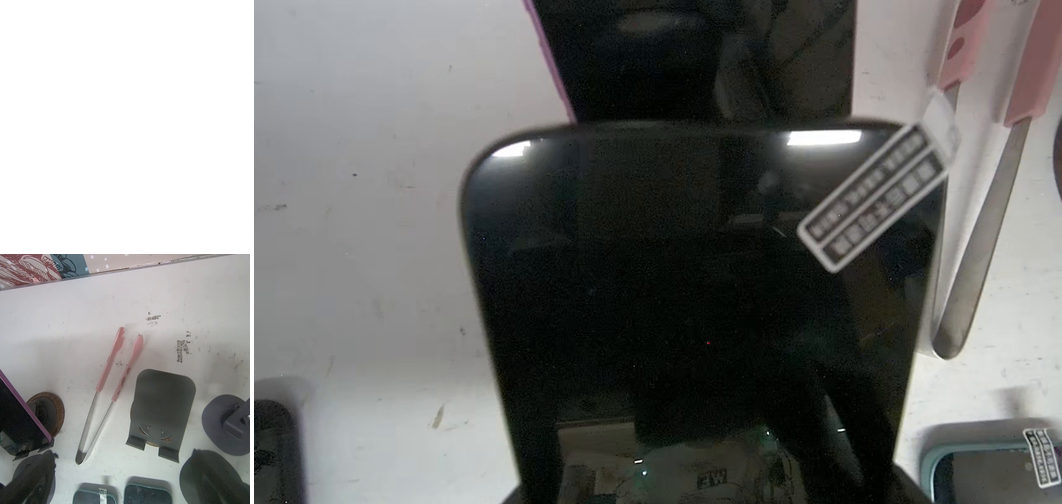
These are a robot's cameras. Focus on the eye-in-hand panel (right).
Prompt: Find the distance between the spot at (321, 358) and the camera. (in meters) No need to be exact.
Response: 0.19 meters

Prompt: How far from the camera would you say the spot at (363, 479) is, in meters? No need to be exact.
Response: 0.18 meters

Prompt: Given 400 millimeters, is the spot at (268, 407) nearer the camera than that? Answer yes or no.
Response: yes

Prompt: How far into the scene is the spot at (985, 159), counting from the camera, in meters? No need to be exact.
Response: 0.18 meters

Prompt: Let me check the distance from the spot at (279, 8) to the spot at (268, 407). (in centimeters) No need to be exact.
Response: 16 centimeters

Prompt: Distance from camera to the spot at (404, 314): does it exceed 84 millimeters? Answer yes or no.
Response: yes

